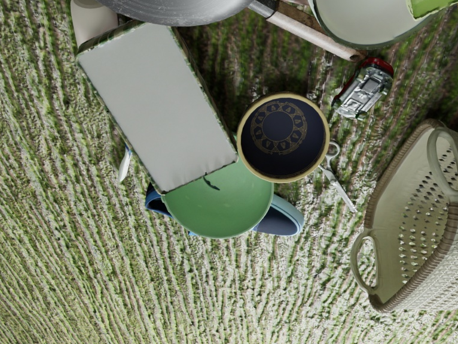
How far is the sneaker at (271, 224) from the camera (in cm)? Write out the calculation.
Edge pixels: (145, 194), (303, 219)
Actual size across the view ≈ 24.0 cm
Apparent size = sqrt((303 - 145)^2 + (219 - 194)^2) = 160 px
Focal length ≈ 550 px
Depth = focal length * actual size / apparent size = 550 * 24.0 / 160 = 82.5 cm
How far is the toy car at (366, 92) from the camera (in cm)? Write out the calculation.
Edge pixels: (386, 61), (344, 117)
Actual size across the view ≈ 7.9 cm
Apparent size = sqrt((386 - 344)^2 + (117 - 61)^2) = 70 px
Depth = focal length * actual size / apparent size = 550 * 7.9 / 70 = 62.1 cm
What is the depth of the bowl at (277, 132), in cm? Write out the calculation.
Edge pixels: (236, 138), (329, 138)
Actual size across the view ≈ 11.6 cm
Apparent size = 329 - 236 = 93 px
Depth = focal length * actual size / apparent size = 550 * 11.6 / 93 = 68.6 cm
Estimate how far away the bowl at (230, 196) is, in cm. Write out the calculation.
Edge pixels: (182, 226), (271, 182)
Actual size across the view ≈ 13.6 cm
Apparent size = sqrt((271 - 182)^2 + (226 - 182)^2) = 99 px
Depth = focal length * actual size / apparent size = 550 * 13.6 / 99 = 75.6 cm
